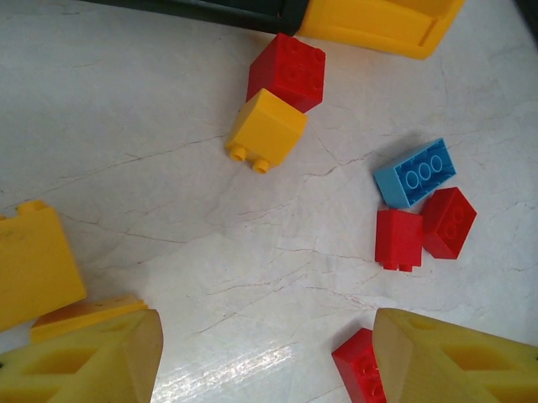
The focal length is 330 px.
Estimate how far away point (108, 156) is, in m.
0.168
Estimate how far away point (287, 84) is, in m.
0.176
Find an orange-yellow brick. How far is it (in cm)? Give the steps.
Location: (266, 128)
Endpoints: (247, 160), (284, 101)
Apparent span = √((284 − 247)² + (160 − 101)²) = 70 px
Physical span ≈ 4.0 cm
Distance = focal length × physical span ÷ apparent span = 330 × 4.0 ÷ 70 = 18.9 cm
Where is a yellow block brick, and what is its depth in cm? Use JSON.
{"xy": [29, 264], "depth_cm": 12.2}
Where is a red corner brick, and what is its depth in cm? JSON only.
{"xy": [357, 364], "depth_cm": 20.2}
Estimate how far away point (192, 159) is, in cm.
18.8
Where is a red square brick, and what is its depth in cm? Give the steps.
Location: (288, 72)
Endpoints: (282, 100), (295, 38)
Apparent span = √((295 − 282)² + (100 − 38)²) = 63 px
Physical span ≈ 3.4 cm
Distance = focal length × physical span ÷ apparent span = 330 × 3.4 ÷ 63 = 17.8 cm
